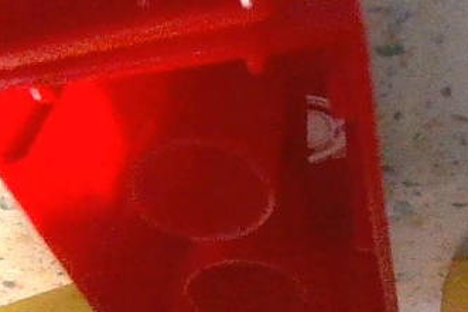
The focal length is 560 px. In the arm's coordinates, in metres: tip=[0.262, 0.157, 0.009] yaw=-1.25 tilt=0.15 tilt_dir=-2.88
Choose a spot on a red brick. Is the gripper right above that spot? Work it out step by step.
Red brick: at (221, 206)
Where the gripper would land: (303, 286)
Error right in the picture: about -0.007 m
Error up in the picture: about 0.042 m
Picture right, in the arm's axes = (cos(yaw), sin(yaw)) = (cos(-1.25), sin(-1.25)) = (0.315, -0.949)
Picture up, in the arm's axes = (-sin(yaw), cos(yaw)) = (0.949, 0.315)
Move = error right * picture right + error up * picture up = -0.007 * (0.315, -0.949) + 0.042 * (0.949, 0.315) = (0.038, 0.020) m
Goal = tip + move = (0.262, 0.157) + (0.038, 0.020) = (0.300, 0.177) m
Distance to move = sqrt(0.038^2 + 0.020^2) = 0.043 m
Lined up (within 0.02 m)? 0.043 >= 0.02, so no
